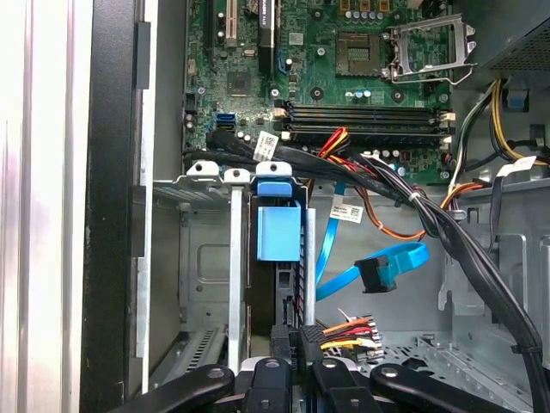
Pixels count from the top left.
spatial distance the surface at [296, 316] to the surface at [51, 383]: 27.8 cm
distance from the surface at [529, 17] to the surface at [539, 207]: 13.2 cm
farther from camera (the surface at [296, 316] vs the surface at [491, 154]): The surface at [491, 154]
foreground pick, the surface at [370, 321] vs the surface at [40, 326]: The surface at [370, 321]
proximity winner the surface at [539, 207] vs the surface at [51, 383]: The surface at [539, 207]
the surface at [529, 17] distance from lens: 23.2 cm
spatial distance the surface at [370, 321] to the surface at [491, 154]: 23.0 cm
